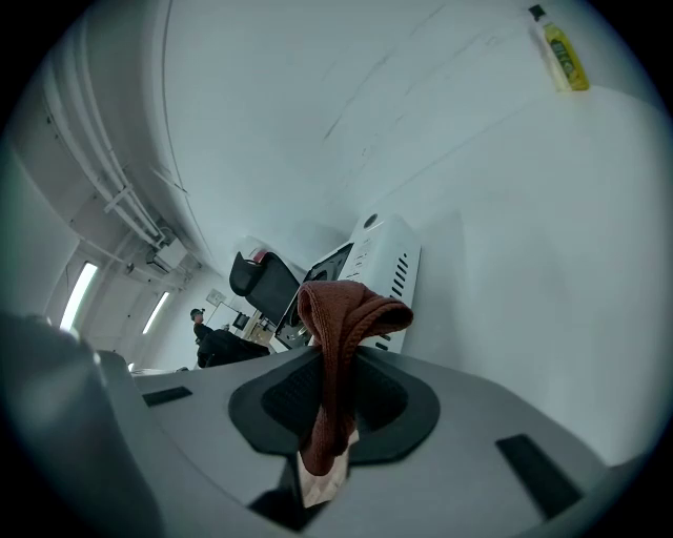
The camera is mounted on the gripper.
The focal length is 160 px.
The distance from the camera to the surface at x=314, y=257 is 47 in.
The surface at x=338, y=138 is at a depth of 18 in.
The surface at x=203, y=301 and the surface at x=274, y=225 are 181 in apart.
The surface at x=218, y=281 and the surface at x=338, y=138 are 209 in apart.
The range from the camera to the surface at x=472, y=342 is 5 in.
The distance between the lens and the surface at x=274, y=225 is 41 in.
